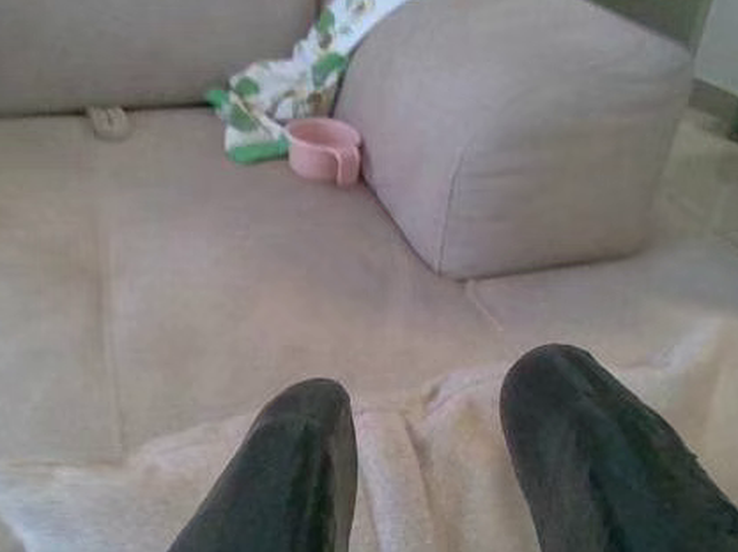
The estimated width of the pink cup is 2.8 inches.
